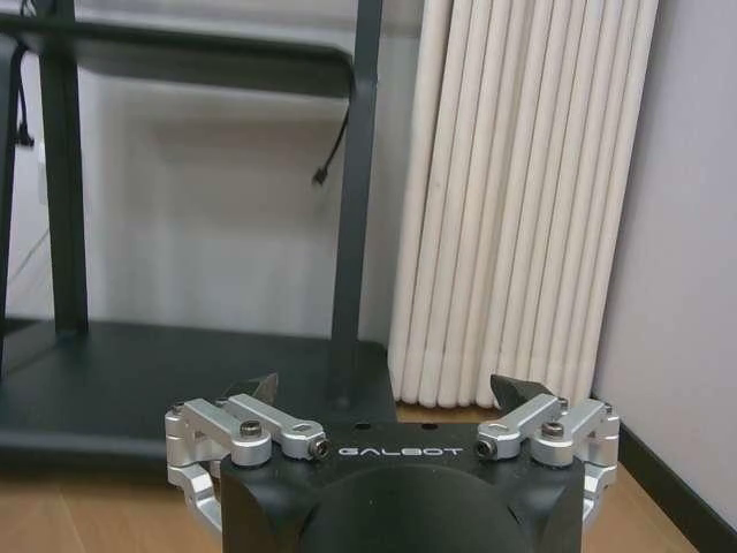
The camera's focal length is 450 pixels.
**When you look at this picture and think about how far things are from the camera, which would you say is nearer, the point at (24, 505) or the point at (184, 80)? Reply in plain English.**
In the depth comparison of the point at (24, 505) and the point at (184, 80), the closer one is the point at (24, 505).

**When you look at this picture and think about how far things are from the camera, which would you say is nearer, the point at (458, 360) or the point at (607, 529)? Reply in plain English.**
In the depth comparison of the point at (458, 360) and the point at (607, 529), the closer one is the point at (607, 529).

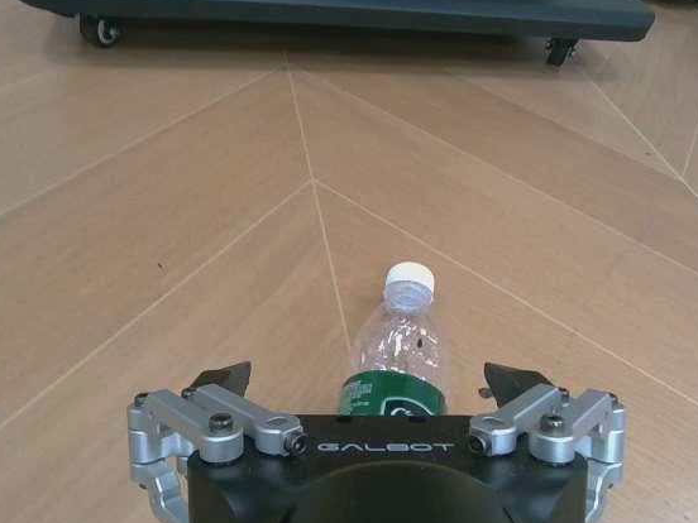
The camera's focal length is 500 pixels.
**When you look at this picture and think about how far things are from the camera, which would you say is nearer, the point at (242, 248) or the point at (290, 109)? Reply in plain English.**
In the depth comparison of the point at (242, 248) and the point at (290, 109), the closer one is the point at (242, 248).

